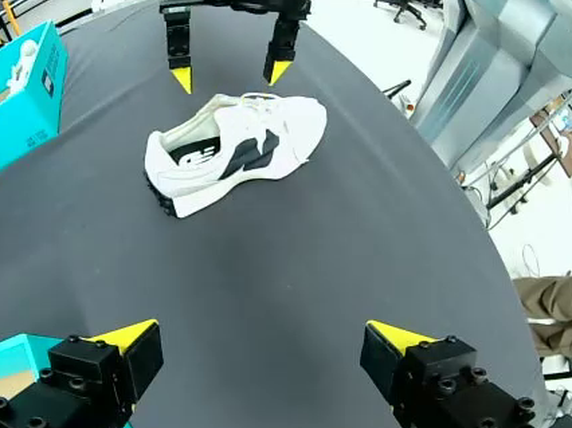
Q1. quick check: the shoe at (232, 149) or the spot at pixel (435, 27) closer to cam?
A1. the shoe at (232, 149)

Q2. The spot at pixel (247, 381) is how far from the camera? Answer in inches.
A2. about 11.7 inches

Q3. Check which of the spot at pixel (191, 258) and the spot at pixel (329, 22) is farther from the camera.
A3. the spot at pixel (329, 22)

